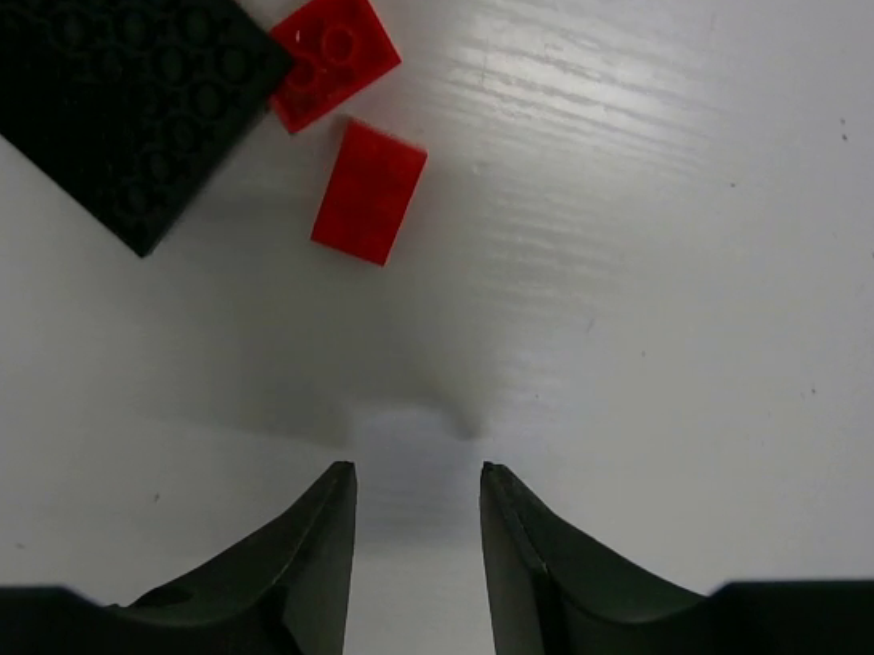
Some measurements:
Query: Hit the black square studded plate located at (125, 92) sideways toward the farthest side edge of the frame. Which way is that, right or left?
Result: right
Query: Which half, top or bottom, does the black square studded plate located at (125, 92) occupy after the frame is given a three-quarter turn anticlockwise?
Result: top
